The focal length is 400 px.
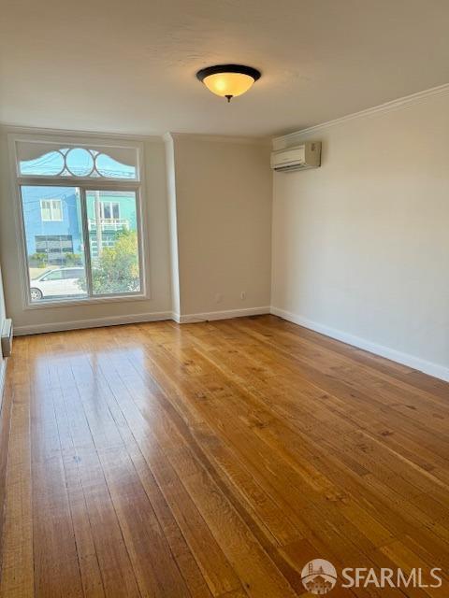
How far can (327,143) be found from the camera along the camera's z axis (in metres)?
4.70

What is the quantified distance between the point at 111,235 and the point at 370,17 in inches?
161

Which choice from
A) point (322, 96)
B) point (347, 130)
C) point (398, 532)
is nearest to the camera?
point (398, 532)

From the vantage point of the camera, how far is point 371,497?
2.09 metres

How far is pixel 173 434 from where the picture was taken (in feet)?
8.93

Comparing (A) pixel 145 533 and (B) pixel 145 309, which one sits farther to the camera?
(B) pixel 145 309

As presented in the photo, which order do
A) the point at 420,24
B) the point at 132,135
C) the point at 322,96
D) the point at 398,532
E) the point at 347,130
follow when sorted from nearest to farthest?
the point at 398,532, the point at 420,24, the point at 322,96, the point at 347,130, the point at 132,135

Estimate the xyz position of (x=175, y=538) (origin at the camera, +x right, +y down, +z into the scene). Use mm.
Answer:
(-225, 1099, 1830)

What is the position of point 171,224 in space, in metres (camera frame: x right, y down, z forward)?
(-0.74, -1.04, 5.57)

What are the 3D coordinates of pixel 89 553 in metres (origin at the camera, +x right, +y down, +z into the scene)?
(-0.59, 1.12, 1.75)

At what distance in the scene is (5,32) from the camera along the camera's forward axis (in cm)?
229

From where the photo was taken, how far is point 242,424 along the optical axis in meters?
2.87

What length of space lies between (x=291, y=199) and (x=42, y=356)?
12.2ft

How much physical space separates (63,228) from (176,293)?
1.72 metres

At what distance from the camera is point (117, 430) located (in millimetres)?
2793

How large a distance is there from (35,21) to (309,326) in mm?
4289

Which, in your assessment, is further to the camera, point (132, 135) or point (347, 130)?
point (132, 135)

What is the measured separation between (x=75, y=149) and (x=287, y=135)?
9.06 ft

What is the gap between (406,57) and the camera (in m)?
2.72

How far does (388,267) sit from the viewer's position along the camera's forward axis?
160 inches

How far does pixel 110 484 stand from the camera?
2213 mm

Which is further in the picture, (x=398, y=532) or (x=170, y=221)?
(x=170, y=221)

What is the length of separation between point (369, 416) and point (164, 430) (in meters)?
1.50
